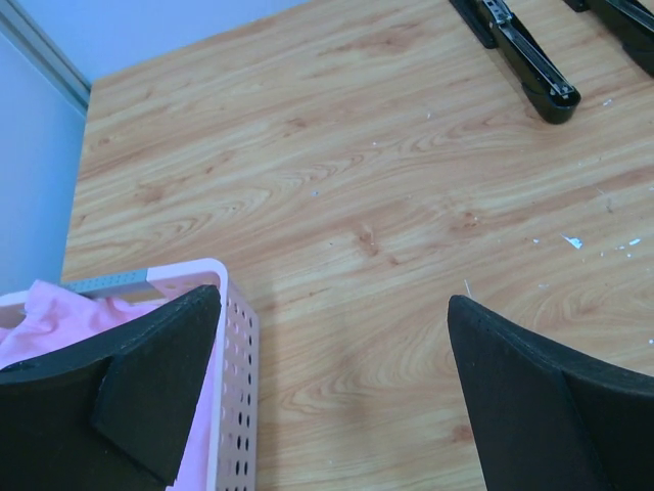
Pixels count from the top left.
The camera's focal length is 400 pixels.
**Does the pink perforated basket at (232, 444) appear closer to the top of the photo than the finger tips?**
no

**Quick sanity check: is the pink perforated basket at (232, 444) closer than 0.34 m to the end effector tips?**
yes

